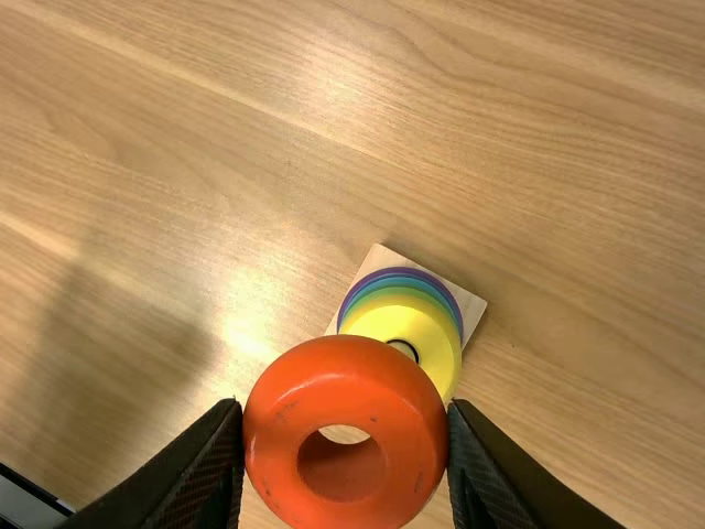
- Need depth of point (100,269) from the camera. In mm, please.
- ~331 mm
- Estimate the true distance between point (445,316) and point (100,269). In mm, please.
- ~280 mm
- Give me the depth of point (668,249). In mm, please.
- ~275 mm
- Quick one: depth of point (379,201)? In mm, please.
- ~302 mm
